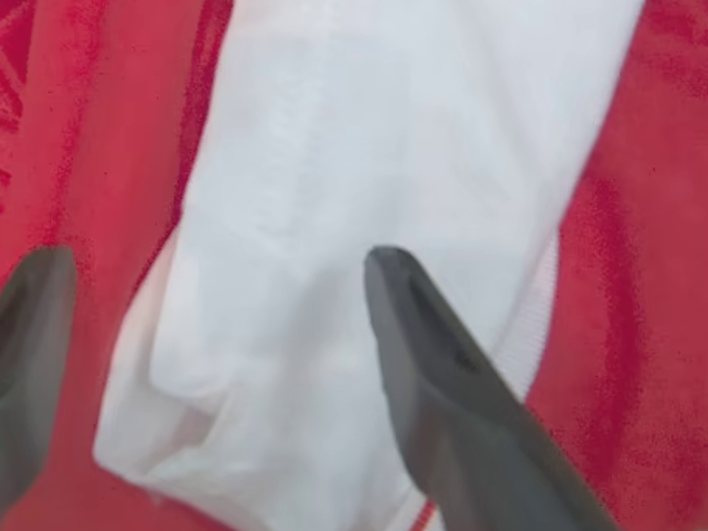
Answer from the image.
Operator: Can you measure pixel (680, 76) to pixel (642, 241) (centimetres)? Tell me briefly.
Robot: roughly 3 cm
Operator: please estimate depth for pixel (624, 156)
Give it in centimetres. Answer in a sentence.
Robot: I'd estimate 15 cm.
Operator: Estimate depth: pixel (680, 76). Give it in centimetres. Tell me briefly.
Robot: Around 15 cm.
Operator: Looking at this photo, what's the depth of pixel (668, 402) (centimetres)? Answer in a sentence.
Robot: The depth is 14 cm.
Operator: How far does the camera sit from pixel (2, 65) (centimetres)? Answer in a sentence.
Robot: It's 15 cm away.
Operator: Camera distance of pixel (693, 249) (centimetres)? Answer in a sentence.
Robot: That's 14 cm.
